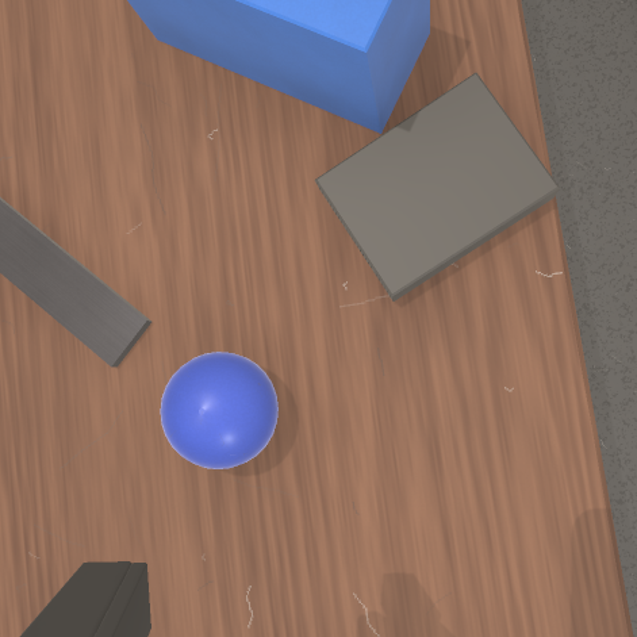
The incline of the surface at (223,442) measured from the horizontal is 37 degrees.
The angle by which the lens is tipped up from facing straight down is 11 degrees.
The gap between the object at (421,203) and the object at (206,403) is 5.1 cm.
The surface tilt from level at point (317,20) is 2 degrees.
